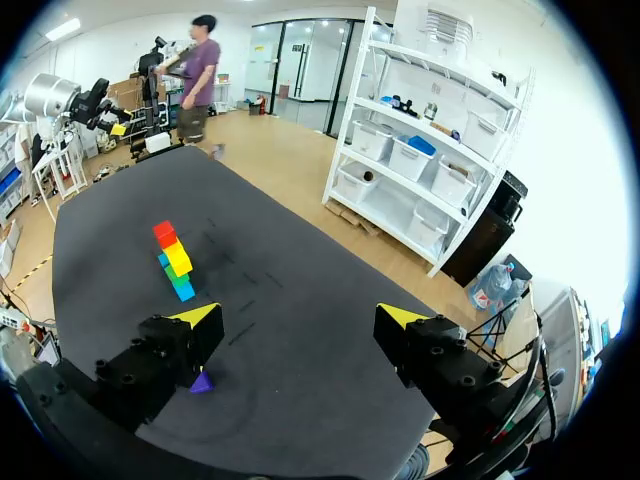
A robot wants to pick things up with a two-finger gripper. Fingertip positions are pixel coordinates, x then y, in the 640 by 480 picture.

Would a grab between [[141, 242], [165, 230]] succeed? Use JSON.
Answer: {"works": false, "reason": "slips"}

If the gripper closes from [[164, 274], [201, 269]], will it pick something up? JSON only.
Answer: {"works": true}

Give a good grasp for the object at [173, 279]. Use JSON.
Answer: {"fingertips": [[152, 257], [192, 239]]}

